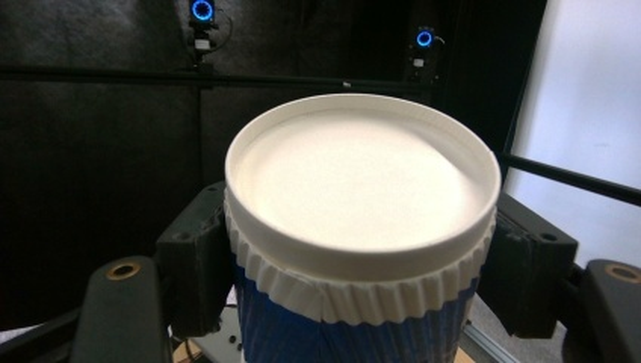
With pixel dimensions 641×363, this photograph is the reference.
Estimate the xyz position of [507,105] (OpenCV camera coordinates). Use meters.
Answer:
(0.774, -0.313, 1.350)

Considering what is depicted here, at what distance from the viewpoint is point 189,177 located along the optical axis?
1.222 meters

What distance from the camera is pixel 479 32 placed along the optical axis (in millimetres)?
1376

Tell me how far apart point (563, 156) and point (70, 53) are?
188.2cm

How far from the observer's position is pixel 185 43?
1.070 metres

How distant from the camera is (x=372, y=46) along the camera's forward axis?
1359 millimetres

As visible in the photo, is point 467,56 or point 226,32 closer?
point 226,32

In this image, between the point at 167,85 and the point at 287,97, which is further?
the point at 287,97

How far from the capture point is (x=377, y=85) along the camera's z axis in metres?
1.337

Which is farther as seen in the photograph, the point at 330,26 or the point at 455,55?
the point at 455,55

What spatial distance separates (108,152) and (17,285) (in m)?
0.525

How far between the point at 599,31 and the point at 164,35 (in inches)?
63.16

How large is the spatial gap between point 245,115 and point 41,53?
60.9 cm

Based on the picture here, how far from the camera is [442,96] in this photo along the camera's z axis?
1517 mm

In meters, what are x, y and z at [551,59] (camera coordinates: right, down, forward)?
(0.992, -0.520, 1.398)

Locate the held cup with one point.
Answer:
(363, 220)

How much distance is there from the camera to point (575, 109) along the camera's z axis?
4.522 ft

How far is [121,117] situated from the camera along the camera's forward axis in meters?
1.045
